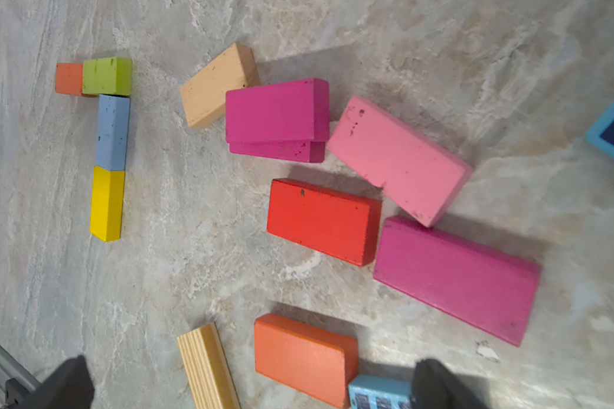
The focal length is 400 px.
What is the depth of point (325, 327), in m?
0.22
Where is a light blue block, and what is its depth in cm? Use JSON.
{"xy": [111, 104], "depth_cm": 34.4}
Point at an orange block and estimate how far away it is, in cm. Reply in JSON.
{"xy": [308, 357], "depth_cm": 21.4}
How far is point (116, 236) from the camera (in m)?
0.36
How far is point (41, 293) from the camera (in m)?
0.49
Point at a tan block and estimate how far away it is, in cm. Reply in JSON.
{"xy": [229, 72], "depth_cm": 25.1}
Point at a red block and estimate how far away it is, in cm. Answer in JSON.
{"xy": [320, 218], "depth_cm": 20.8}
